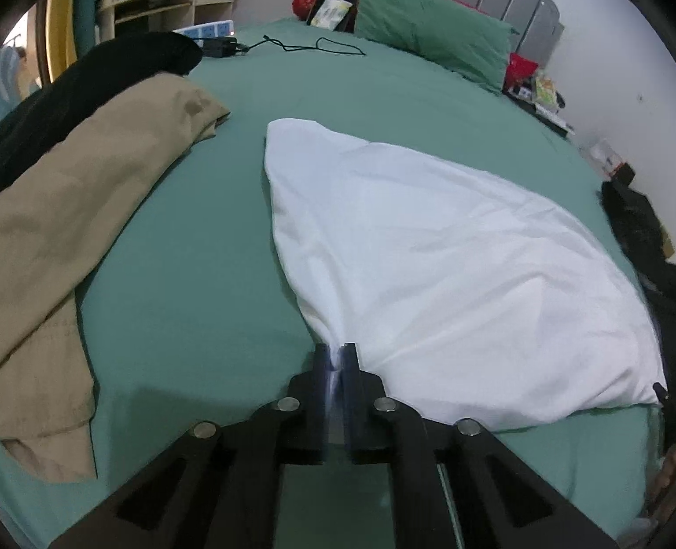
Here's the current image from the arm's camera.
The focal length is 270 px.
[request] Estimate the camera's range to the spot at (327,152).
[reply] About 8.2 in.
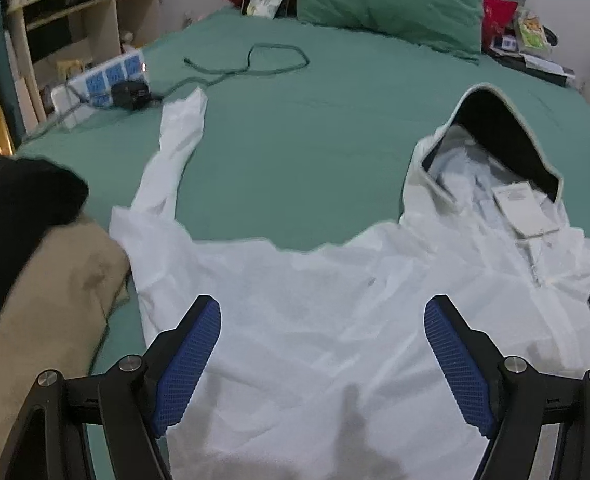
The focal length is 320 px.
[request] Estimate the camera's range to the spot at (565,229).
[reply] About 11.0 in.
